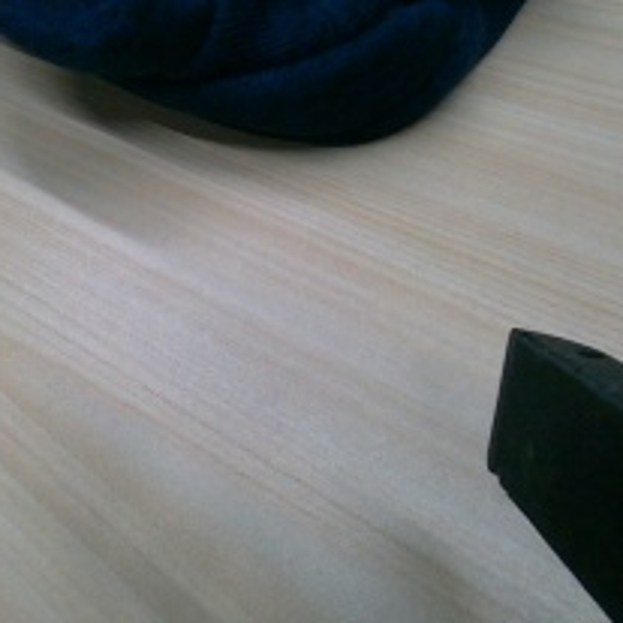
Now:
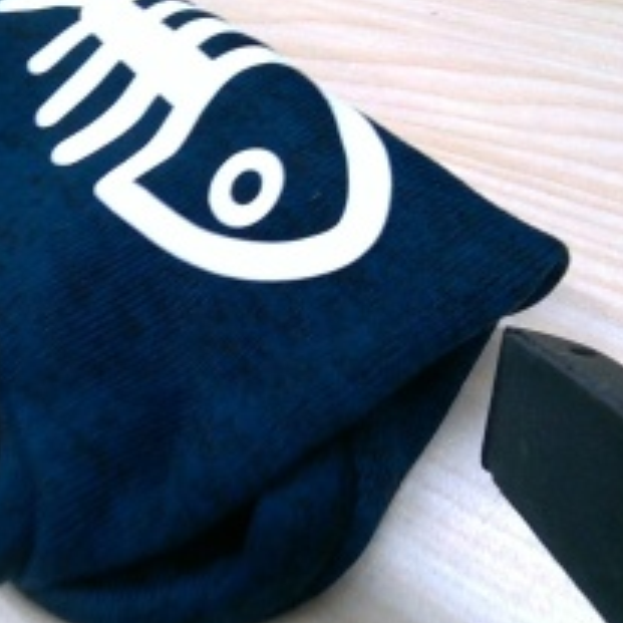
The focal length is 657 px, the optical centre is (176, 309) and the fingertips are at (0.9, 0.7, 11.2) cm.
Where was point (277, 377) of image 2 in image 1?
out of view
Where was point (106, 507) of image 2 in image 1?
[265, 17]
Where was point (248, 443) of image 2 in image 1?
out of view
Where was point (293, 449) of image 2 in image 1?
out of view
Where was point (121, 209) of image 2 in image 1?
out of view
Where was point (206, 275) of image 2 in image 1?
out of view
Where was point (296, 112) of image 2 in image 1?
out of view
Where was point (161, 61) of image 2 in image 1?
out of view
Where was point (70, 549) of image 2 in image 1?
[240, 42]
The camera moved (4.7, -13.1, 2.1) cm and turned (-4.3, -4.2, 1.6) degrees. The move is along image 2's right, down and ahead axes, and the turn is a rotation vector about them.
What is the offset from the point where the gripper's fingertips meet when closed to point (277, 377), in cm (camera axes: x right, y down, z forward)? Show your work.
Same point in image 1: out of view, so can't triangulate
Depth ≈ 14.3 cm
Right of the camera = (x − centre x) × depth ÷ focal length = (277 − 176) × 14.3 ÷ 657 = 2.2 cm
Down from the camera = (y − centre y) × depth ÷ focal length = (377 − 309) × 14.3 ÷ 657 = 1.5 cm
Offset = (right, down, depth) − fingertips = (2.2, 1.5, 14.3) − (0.9, 0.7, 11.2) = (1.3, 0.8, 3.1) cm
Is that point where the fingertips would close? no
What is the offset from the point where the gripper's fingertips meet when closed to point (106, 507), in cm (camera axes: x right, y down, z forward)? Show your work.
Same point in image 1: (265, 17)
Lens distortion: small
Corrected for the turn = (265, 17) rotated by (4.3, 4.2, -1.6) degrees = (310, -52)
Shift in y = -52 − 507 = -559 px
Pixels from centre = -52 − 309 = -361 px
Depth = (focal length × move down − pixels from centre × move ahead) ÷ shift = (657 × (-13.1) − (-361) × 2.1) ÷ (-559) = (-8606.7 − (-758.1)) ÷ (-559) = -7848.6 ÷ (-559) = 14.0 cm
Right of the camera = (x − centre x) × depth ÷ focal length = (106 − 176) × 14.0 ÷ 657 = -1.5 cm
Down from the camera = (y − centre y) × depth ÷ focal length = (507 − 309) × 14.0 ÷ 657 = 4.2 cm
Offset = (right, down, depth) − fingertips = (-1.5, 4.2, 14.0) − (0.9, 0.7, 11.2) = (-2.4, 3.5, 2.8) cm
Is that point where the fingertips would close? no
